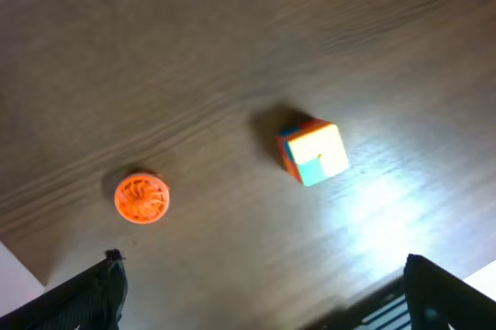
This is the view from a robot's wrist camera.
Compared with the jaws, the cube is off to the right.
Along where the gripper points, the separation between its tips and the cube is 0.200 m.
